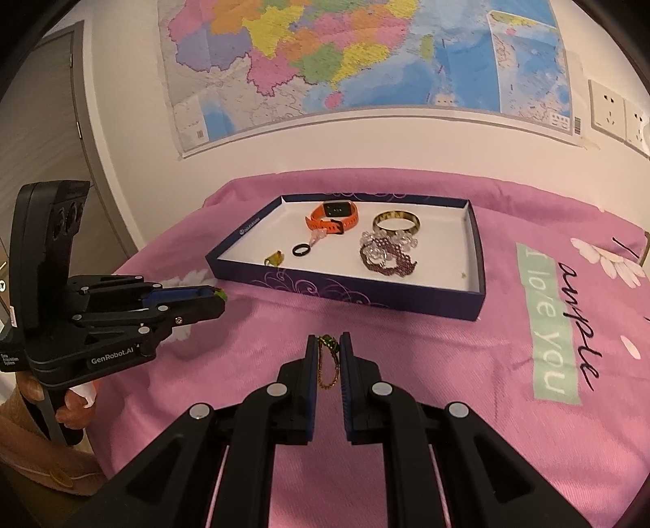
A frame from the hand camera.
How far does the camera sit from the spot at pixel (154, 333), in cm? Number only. 11.7
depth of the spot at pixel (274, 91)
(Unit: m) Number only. 0.377
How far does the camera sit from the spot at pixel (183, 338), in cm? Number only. 22.2
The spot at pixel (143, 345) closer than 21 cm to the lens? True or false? True
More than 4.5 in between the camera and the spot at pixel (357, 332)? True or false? True
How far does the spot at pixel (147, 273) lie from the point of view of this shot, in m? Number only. 0.352
